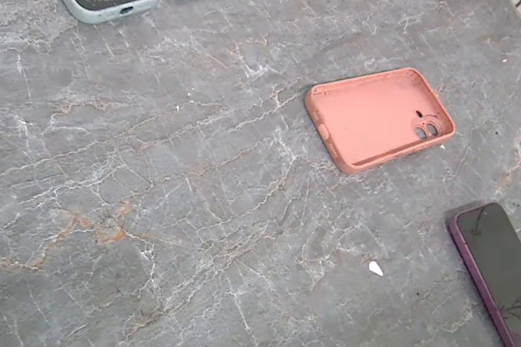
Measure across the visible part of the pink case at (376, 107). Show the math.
Real size ≈ 7.7 cm
Edges: (365, 75), (395, 158)
Size in the image = √((395 - 365)² + (158 - 75)²) = 88 px
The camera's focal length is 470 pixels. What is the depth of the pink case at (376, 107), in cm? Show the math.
Distance from the camera = focal length · real size / size in the image = 470 · 7.7 / 88 = 41.1 cm
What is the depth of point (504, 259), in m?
0.398
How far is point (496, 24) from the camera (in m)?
0.574
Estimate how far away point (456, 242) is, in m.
0.391
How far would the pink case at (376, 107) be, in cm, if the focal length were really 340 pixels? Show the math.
Distance from the camera = focal length · real size / size in the image = 340 · 7.7 / 88 = 29.8 cm
